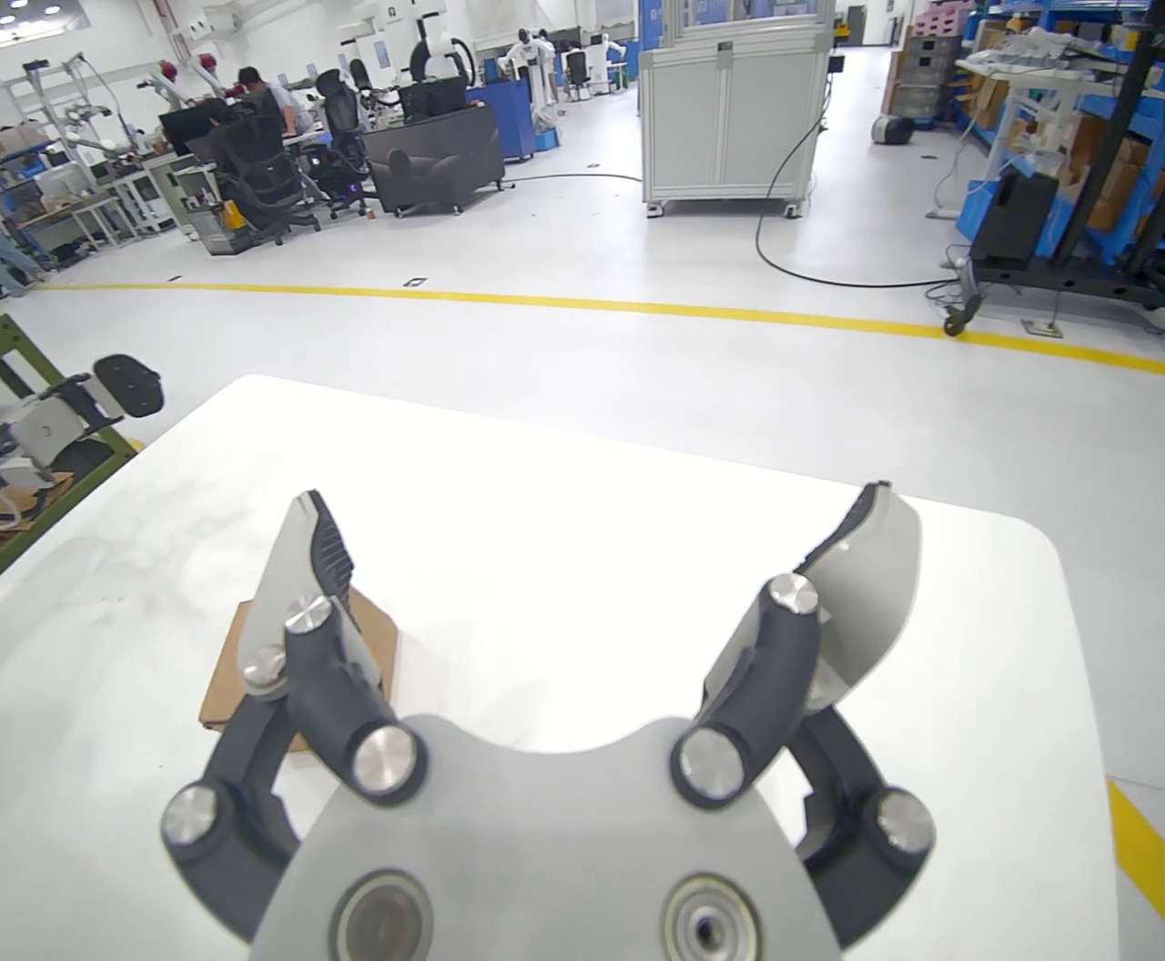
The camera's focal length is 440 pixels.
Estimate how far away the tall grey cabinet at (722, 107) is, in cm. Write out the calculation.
True span ≈ 88.0 cm
Edges: (639, 107), (822, 108)
Span in pixels = √((822 − 639)² + (108 − 107)²) = 183 px
Depth = focal length × true span / span in pixels = 440 × 88.0 / 183 = 211.6 cm
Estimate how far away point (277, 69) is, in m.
4.678
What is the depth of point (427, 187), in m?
2.954
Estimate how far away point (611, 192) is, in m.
3.239
